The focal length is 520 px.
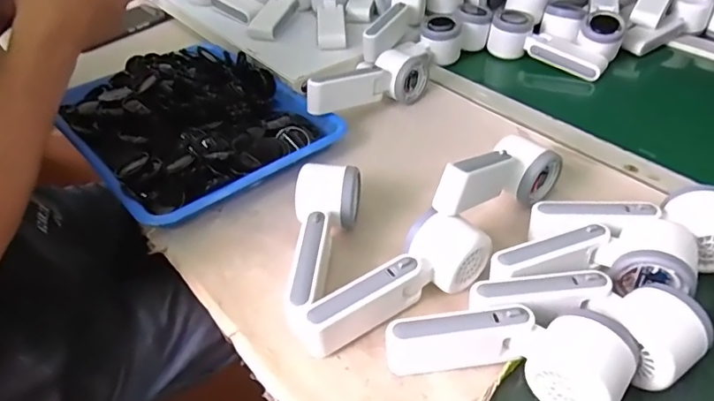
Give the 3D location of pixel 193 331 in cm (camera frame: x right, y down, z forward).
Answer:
(-19.8, 16.0, 63.0)

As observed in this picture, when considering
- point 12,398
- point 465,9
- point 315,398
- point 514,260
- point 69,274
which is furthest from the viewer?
point 465,9

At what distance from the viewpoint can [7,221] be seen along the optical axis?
16.02 inches

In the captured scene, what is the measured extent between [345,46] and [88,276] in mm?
444

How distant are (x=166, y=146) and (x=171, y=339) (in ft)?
0.76

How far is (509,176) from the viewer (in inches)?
19.01

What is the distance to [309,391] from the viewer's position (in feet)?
1.22

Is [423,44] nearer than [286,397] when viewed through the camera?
No

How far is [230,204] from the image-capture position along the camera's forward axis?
532 millimetres

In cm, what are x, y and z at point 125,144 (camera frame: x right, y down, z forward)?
(-25.6, -6.2, 57.1)

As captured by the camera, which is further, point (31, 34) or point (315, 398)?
point (31, 34)

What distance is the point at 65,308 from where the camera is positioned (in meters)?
0.53

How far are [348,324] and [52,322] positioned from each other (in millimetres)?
325

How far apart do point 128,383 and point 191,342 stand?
0.261 ft

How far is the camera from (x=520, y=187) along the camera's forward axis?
488mm

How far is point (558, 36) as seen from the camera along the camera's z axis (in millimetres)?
766

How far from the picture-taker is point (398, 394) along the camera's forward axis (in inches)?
14.54

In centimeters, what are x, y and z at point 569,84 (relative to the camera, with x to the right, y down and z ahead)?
(30.5, -16.7, 74.3)

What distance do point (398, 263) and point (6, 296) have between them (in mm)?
367

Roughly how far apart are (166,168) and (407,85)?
0.31 metres

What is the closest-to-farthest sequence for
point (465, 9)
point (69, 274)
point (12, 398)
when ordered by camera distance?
1. point (12, 398)
2. point (69, 274)
3. point (465, 9)

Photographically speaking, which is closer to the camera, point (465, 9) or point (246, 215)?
point (246, 215)

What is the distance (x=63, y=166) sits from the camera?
2.661 ft
